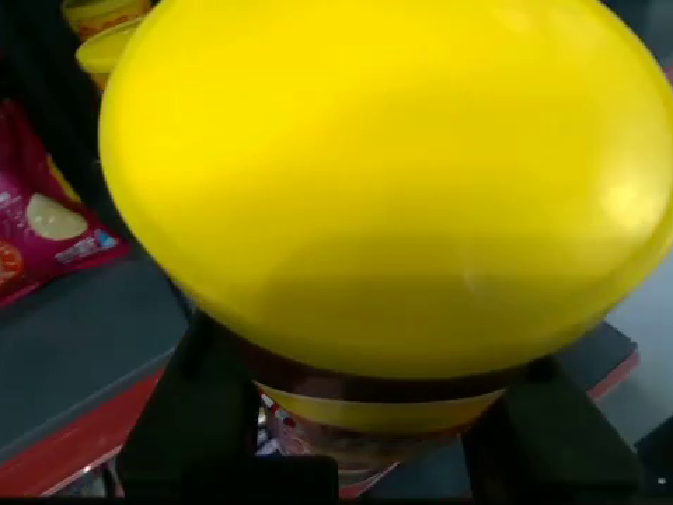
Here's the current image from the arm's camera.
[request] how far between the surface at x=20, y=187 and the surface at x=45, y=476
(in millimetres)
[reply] approximately 242 millimetres
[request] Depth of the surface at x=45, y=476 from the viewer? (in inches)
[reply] approximately 12.2 inches
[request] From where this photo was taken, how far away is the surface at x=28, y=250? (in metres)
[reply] approximately 0.390 metres
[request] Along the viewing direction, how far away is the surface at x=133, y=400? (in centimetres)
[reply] approximately 32.5 centimetres
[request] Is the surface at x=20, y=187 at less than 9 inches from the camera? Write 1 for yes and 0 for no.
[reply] 0
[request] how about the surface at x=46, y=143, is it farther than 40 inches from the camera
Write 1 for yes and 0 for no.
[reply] 0
